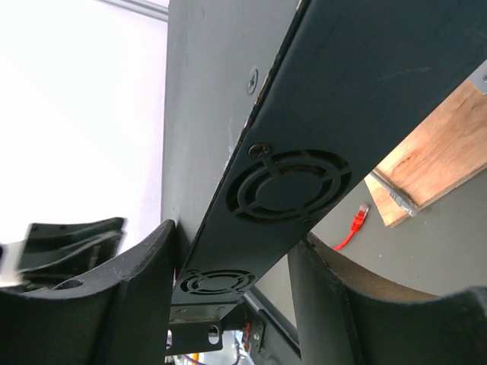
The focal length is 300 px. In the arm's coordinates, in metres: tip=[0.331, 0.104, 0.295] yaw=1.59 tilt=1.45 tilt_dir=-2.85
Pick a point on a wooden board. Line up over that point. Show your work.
Wooden board: pixel (444, 152)
Going straight down, the gripper lands at: (235, 225)
Gap right in the image ~ -0.034 m (measured parallel to the ground, though from here the point appears right of the landing spot)
Gap up in the image ~ 0.124 m
Image right, in the arm's axes = (cos(yaw), sin(yaw)) = (cos(1.59), sin(1.59)) = (-0.019, 1.000)
Image up, in the arm's axes = (-sin(yaw), cos(yaw)) = (-1.000, -0.019)
Move = gap right * image right + gap up * image up = -0.034 * (-0.019, 1.000) + 0.124 * (-1.000, -0.019) = (-0.123, -0.036) m
New position = tip + move = (0.331, 0.104) + (-0.123, -0.036) = (0.208, 0.068) m
Length of the move = sqrt((-0.123)**2 + (-0.036)**2) = 0.128 m
Lined up before moving (within 0.02 m)? 0.128 >= 0.02, so no
